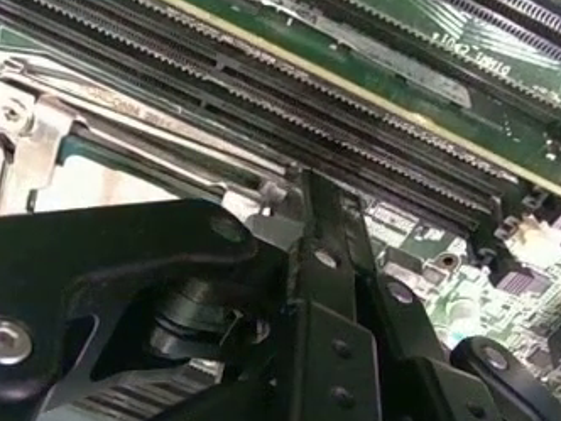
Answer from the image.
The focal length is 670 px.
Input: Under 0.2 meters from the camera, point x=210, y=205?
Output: yes
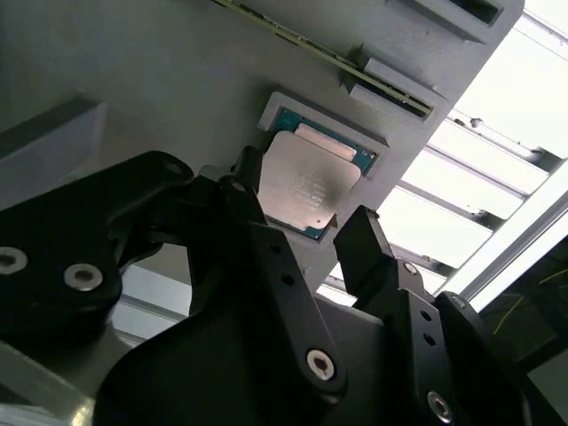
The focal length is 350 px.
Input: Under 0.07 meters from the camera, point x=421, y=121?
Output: no
